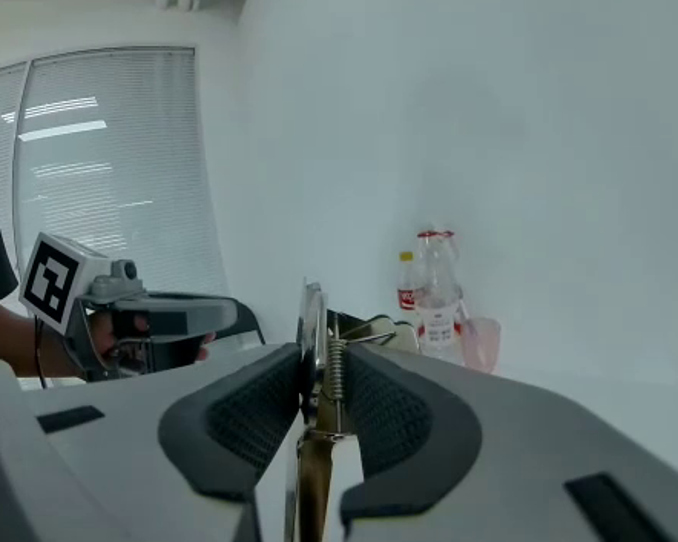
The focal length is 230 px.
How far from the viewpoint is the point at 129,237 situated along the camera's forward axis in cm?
94.3

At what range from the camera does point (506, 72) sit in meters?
0.250

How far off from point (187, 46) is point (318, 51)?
1.171m

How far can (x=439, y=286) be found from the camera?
48.7 cm

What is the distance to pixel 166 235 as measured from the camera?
3.446ft

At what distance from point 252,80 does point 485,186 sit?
4.191 feet

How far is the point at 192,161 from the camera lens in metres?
1.062

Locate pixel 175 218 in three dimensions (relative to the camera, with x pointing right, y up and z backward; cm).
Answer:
(-88.9, 25.8, -106.5)

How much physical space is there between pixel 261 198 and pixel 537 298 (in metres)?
1.117

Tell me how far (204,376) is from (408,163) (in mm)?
522

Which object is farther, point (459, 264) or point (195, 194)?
point (195, 194)

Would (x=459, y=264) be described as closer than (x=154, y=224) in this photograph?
Yes

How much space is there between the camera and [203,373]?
6.8cm

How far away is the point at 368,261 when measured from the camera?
0.644 m

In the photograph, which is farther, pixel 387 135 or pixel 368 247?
pixel 368 247

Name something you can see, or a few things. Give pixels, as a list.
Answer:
- clip [318, 432]

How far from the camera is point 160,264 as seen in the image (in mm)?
1050

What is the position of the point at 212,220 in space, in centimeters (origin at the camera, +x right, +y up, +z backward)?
(-71.5, 26.9, -117.2)
